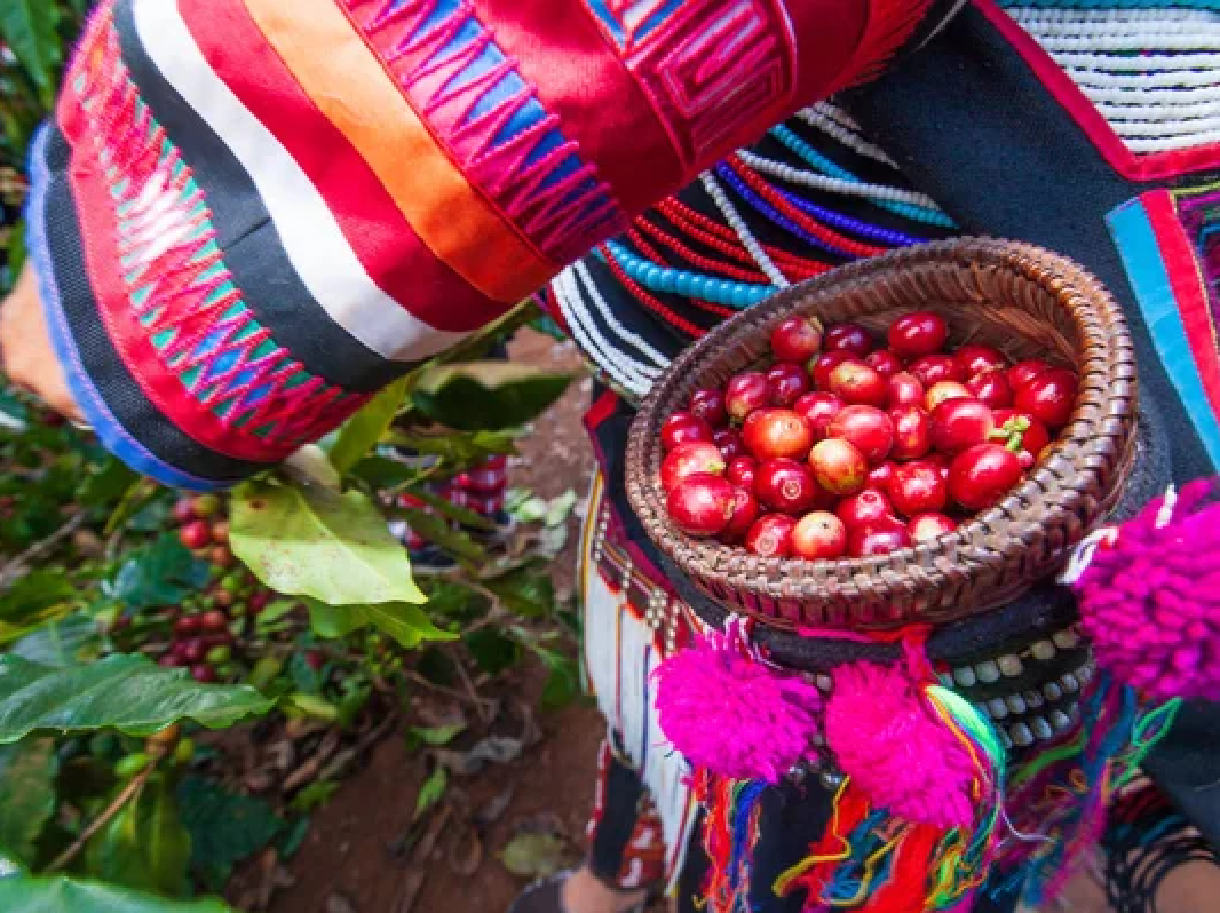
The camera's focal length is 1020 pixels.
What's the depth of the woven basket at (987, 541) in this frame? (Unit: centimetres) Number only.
32.9
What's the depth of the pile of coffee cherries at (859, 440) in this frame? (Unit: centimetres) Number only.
43.5
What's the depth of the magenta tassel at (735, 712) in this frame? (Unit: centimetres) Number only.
37.1
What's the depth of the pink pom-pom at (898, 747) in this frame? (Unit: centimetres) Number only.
34.8
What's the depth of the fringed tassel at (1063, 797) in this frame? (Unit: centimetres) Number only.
44.9
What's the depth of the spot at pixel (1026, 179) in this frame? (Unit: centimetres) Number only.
40.8
